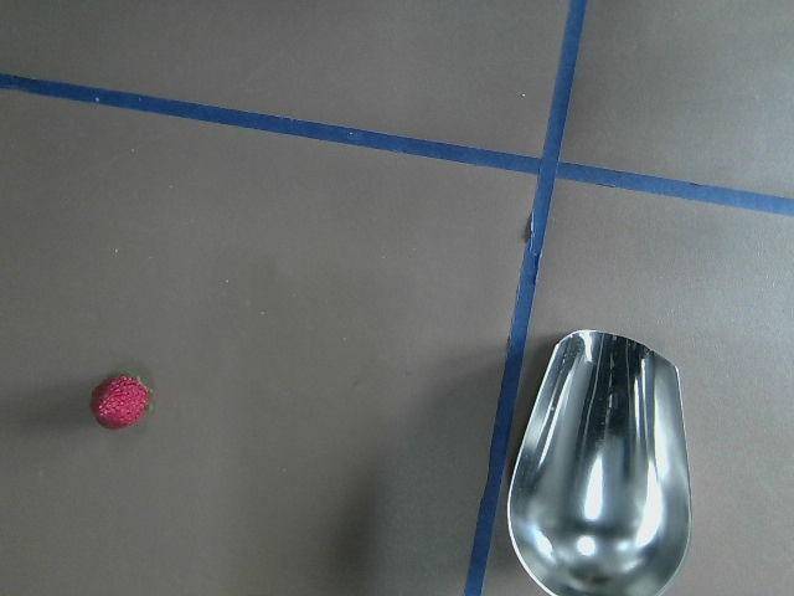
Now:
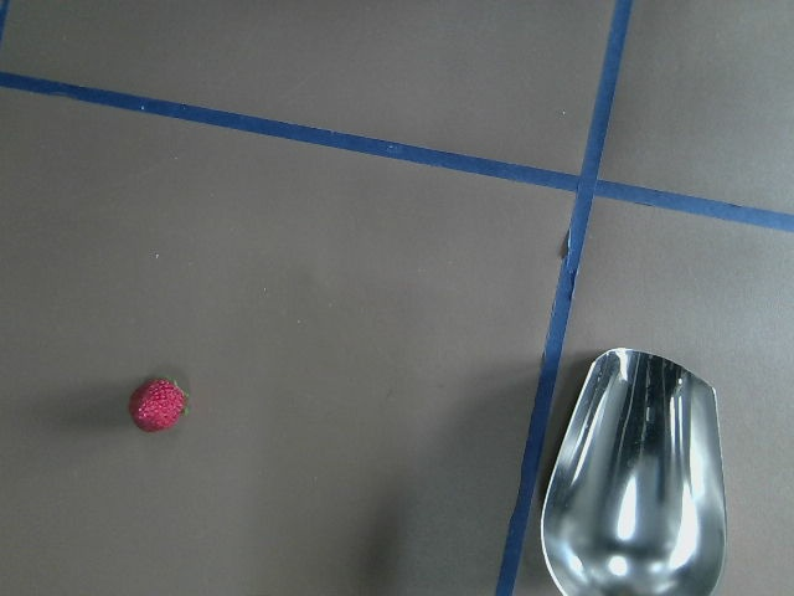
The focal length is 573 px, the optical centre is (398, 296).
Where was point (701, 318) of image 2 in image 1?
[664, 298]
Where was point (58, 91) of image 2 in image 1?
[10, 83]
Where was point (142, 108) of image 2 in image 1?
[96, 100]
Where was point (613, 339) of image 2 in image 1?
[577, 321]
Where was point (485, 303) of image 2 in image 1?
[450, 289]
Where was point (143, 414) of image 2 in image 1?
[104, 411]
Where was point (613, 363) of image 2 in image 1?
[577, 344]
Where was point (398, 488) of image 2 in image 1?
[368, 477]
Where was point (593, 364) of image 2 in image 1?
[557, 346]
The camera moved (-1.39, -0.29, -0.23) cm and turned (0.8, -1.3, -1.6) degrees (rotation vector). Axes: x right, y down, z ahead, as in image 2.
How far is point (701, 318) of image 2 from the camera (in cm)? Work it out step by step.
In image 1: (664, 298)
Lens distortion: small
Corrected for the turn = (664, 298) rotated by (-0.8, 1.3, 1.6) degrees = (680, 314)
Disparity in x = 680 − 701 = -21 px
Pixels from centre = 680 − 398 = 282 px
Depth = (focal length × move right − pixels from centre × move ahead) ÷ disparity = (573 × (-1.39) − 282 × (-0.23)) ÷ (-21) = (-796.47 − (-64.86)) ÷ (-21) = -731.61 ÷ (-21) = 34.8 cm
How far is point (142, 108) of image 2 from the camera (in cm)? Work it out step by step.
In image 1: (96, 100)
Lens distortion: small
Corrected for the turn = (96, 100) rotated by (-0.8, 1.3, 1.6) degrees = (119, 103)
Disparity in x = 119 − 142 = -23 px
Pixels from centre = 119 − 398 = -279 px
Depth = (focal length × move right − pixels from centre × move ahead) ÷ disparity = (573 × (-1.39) − (-279) × (-0.23)) ÷ (-23) = (-796.47 − 64.17) ÷ (-23) = -860.64 ÷ (-23) = 37.4 cm
